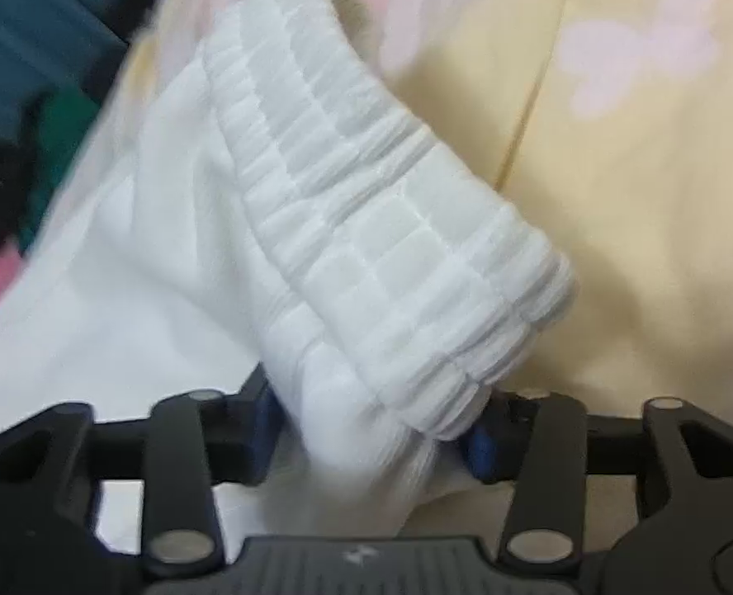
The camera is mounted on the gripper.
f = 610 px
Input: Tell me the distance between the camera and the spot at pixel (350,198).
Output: It's about 10.9 cm away.
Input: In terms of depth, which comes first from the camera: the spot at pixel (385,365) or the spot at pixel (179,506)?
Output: The spot at pixel (179,506) sits closer.
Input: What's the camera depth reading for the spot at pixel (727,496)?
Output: Depth: 6.4 cm.
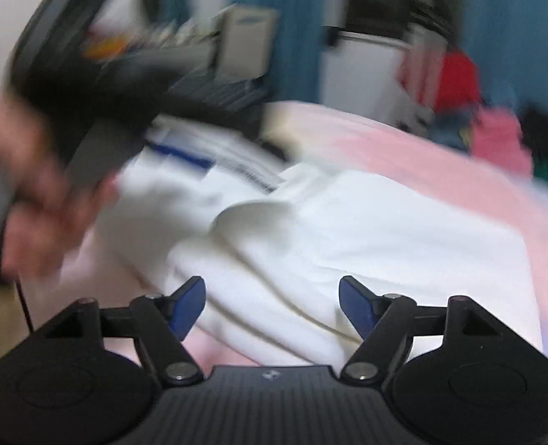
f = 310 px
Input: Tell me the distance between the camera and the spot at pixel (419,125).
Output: It's about 120.5 cm away.
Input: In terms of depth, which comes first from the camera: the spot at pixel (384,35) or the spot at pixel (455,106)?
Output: The spot at pixel (455,106) sits closer.
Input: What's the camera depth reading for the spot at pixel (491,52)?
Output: Depth: 108.7 cm.
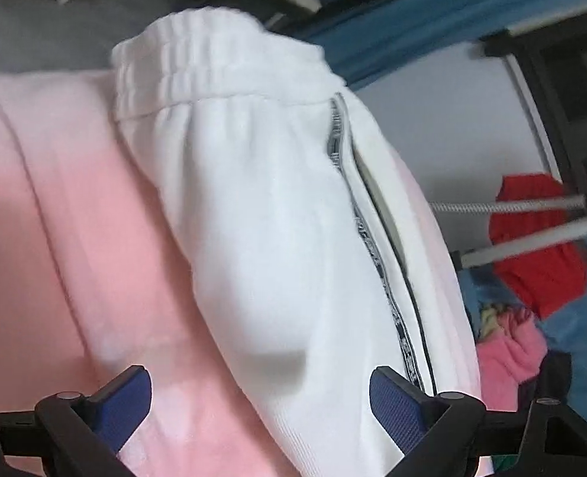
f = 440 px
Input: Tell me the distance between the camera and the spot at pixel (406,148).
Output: It's about 170.2 cm away.
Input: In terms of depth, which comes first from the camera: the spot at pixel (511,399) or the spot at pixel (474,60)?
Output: The spot at pixel (511,399) sits closer.
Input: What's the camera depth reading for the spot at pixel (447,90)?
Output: Depth: 158.4 cm.
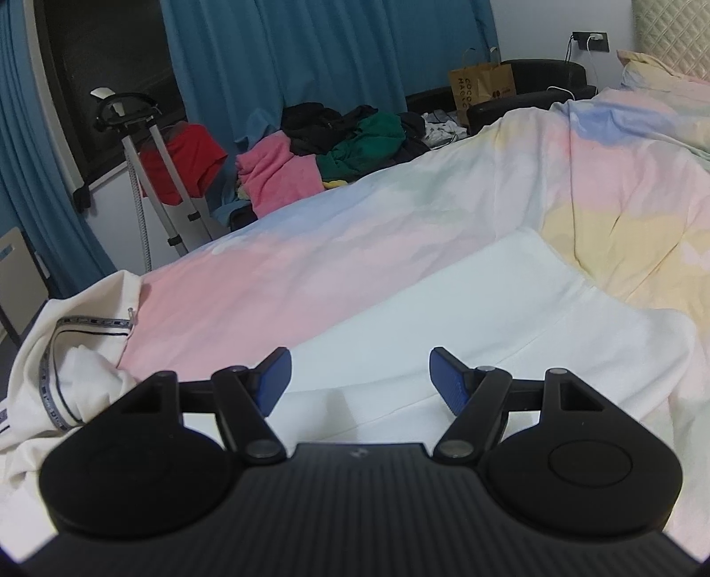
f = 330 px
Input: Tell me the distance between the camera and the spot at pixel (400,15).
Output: It's about 123.8 cm away.
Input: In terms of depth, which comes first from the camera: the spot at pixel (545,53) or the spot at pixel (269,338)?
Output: The spot at pixel (269,338) sits closer.
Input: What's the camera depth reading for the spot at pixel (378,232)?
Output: Depth: 41.5 cm.
